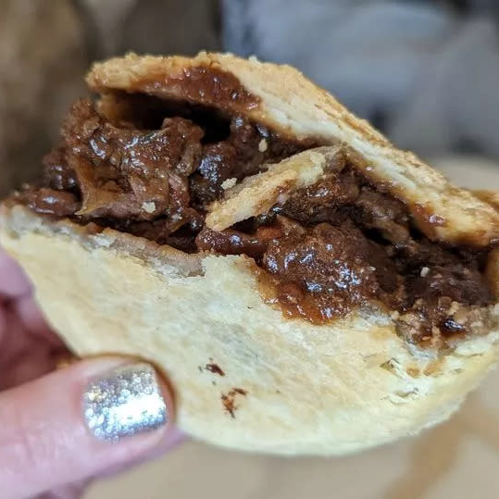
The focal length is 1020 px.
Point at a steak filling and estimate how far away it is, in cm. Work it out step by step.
Pixel: (287, 243)
Edge pixels: (61, 135), (491, 302)
Apparent span = √((491 - 61)² + (302 - 135)²) = 461 px
Actual span ≈ 7.2 cm
Distance from the camera = focal length · actual span / apparent span = 1020 · 7.2 / 461 = 15.9 cm
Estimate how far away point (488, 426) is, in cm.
21.3
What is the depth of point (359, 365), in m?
0.15
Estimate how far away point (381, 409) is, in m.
0.16
